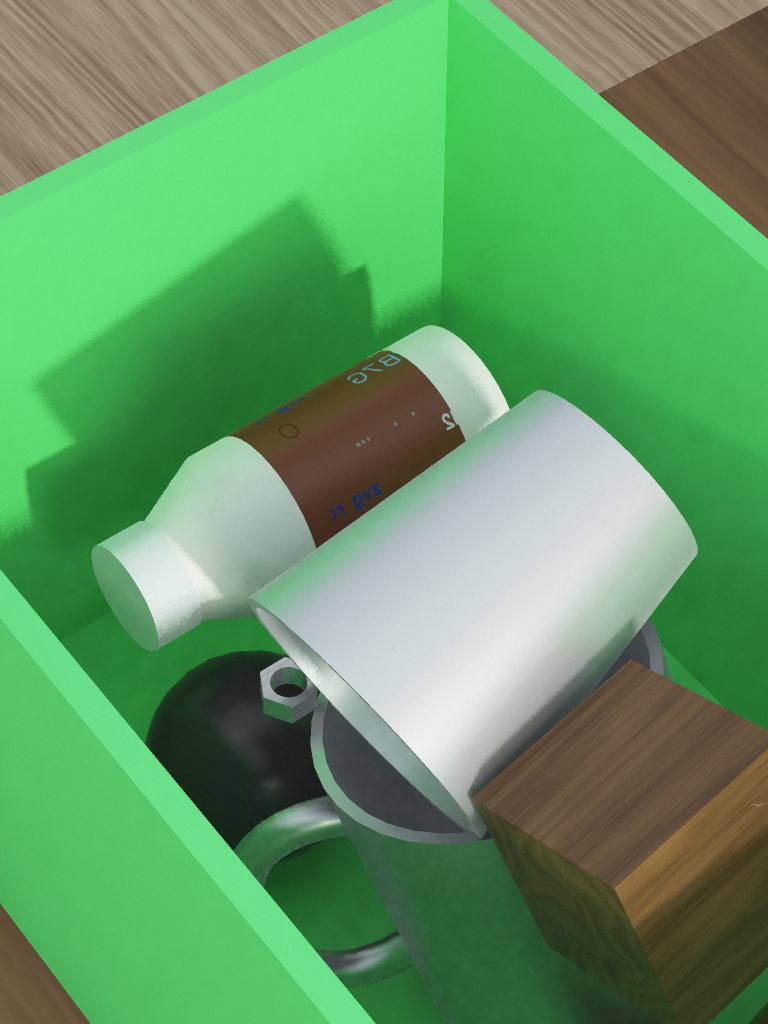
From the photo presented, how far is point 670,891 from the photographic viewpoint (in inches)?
20.64

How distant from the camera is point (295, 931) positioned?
493 millimetres

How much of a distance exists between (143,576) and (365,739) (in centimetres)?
6.9

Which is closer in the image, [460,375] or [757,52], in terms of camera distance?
[460,375]

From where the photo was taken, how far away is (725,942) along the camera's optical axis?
0.538 m

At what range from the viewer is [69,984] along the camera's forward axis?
2.186 ft

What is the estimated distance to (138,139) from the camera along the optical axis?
62.6 centimetres

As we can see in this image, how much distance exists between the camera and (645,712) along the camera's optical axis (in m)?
0.551

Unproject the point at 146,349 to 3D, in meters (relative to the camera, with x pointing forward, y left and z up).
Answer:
(0.676, 0.062, 0.042)

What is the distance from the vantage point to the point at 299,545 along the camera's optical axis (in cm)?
64.3

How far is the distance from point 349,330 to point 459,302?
0.111 feet

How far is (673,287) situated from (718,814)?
16.1 cm

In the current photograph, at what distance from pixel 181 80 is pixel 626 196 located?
1497mm

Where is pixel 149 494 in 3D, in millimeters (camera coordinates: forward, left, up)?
(720, 65, 5)

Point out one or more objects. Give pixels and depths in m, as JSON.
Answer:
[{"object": "cup", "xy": [482, 597], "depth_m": 0.552}]

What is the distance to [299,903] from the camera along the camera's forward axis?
68.7 centimetres

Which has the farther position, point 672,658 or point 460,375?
point 672,658

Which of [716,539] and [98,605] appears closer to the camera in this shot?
[716,539]
